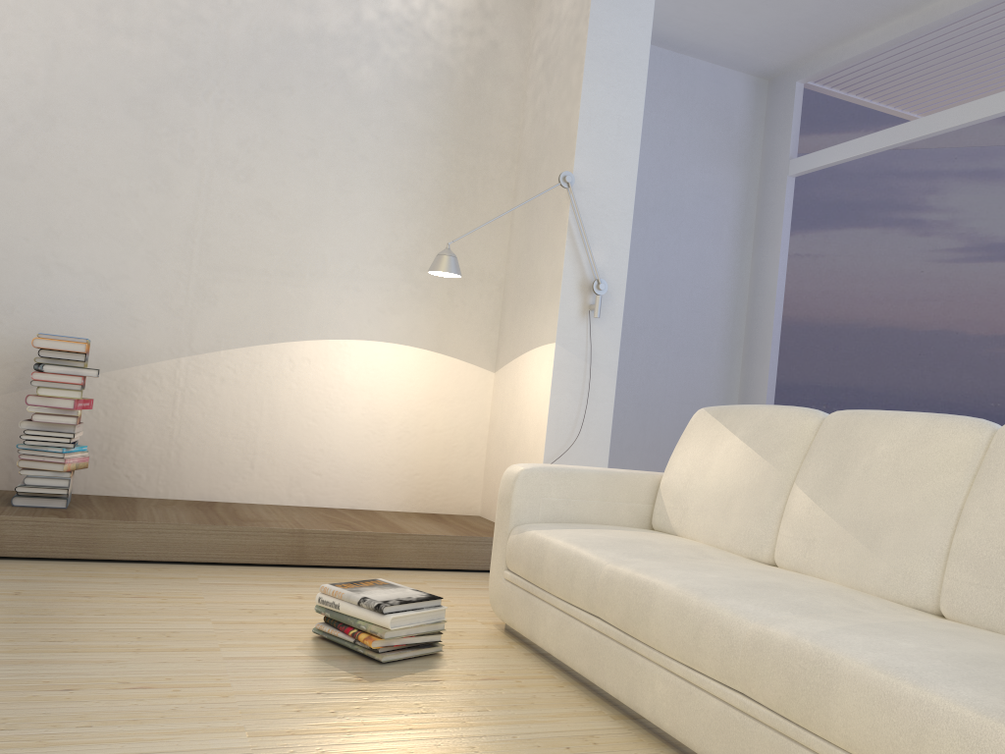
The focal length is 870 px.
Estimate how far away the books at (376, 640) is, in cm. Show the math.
Opposite edges: (320, 627), (438, 641)
Real size ≈ 35.8 cm
Size in pixels = √((438 − 320)² + (641 − 627)²) = 119 px
Distance from the camera = focal length × real size / size in pixels = 870 × 35.8 / 119 = 261.7 cm
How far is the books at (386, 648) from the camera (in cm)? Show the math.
Opposite edges: (313, 628), (439, 641)
Real size ≈ 38.4 cm
Size in pixels = √((439 − 313)² + (641 − 628)²) = 127 px
Distance from the camera = focal length × real size / size in pixels = 870 × 38.4 / 127 = 263.1 cm
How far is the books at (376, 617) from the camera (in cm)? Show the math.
Opposite edges: (318, 603), (445, 617)
Real size ≈ 39.0 cm
Size in pixels = √((445 − 318)² + (617 − 603)²) = 128 px
Distance from the camera = focal length × real size / size in pixels = 870 × 39.0 / 128 = 265.1 cm
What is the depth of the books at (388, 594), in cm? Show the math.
Opposite edges: (320, 587), (441, 600)
Real size ≈ 36.9 cm
Size in pixels = √((441 − 320)² + (600 − 587)²) = 122 px
Distance from the camera = focal length × real size / size in pixels = 870 × 36.9 / 122 = 263.1 cm
